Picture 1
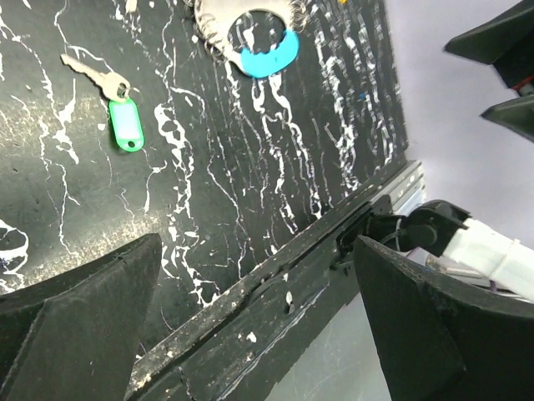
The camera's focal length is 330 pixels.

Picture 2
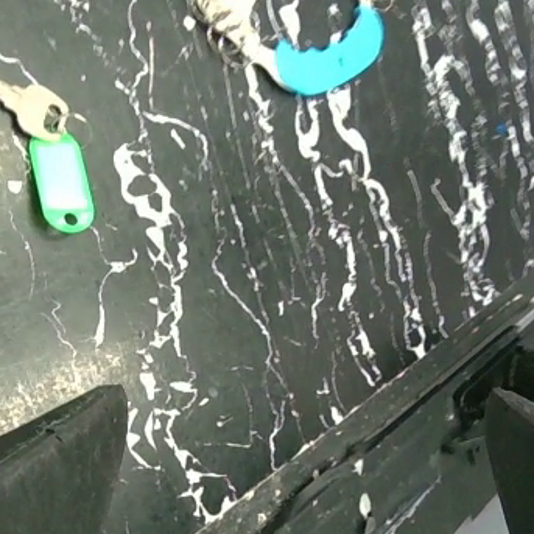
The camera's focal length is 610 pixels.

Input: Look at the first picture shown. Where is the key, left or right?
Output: left
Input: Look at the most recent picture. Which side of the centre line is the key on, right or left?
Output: left
